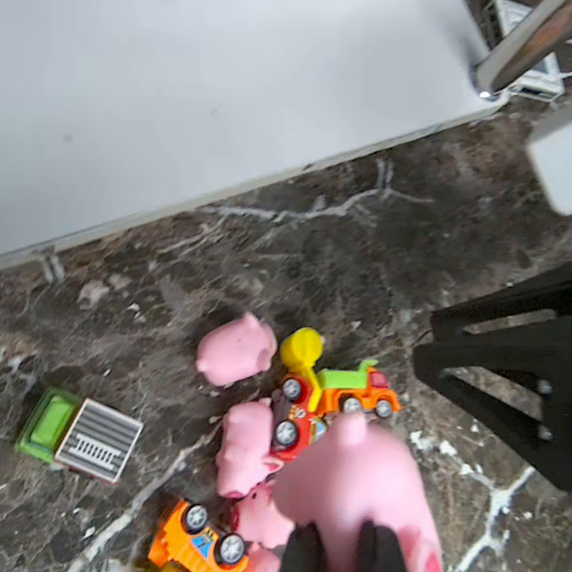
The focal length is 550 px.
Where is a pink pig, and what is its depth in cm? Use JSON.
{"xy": [235, 352], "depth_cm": 30.3}
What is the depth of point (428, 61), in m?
0.390
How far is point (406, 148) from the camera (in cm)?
44.4
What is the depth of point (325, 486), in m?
0.097
